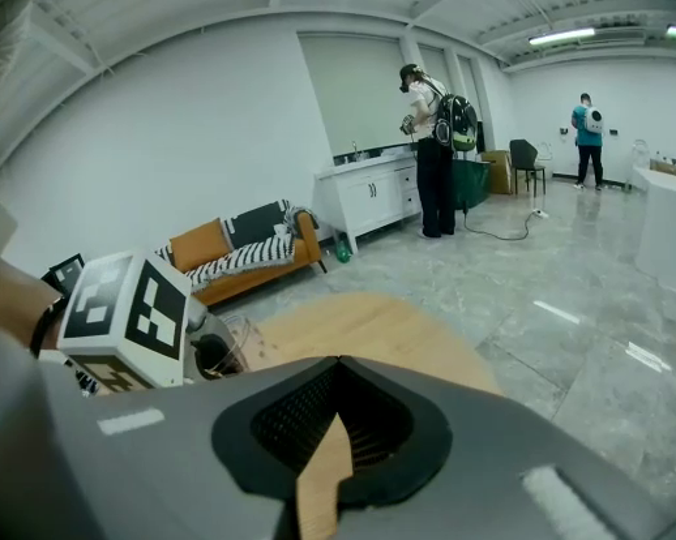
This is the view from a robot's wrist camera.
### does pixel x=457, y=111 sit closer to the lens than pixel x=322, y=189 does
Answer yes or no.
yes

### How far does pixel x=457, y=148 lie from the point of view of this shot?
about 1.16 m

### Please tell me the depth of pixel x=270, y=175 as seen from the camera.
about 1.71 m

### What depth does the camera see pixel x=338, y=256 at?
about 1.76 m

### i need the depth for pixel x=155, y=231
about 1.48 m

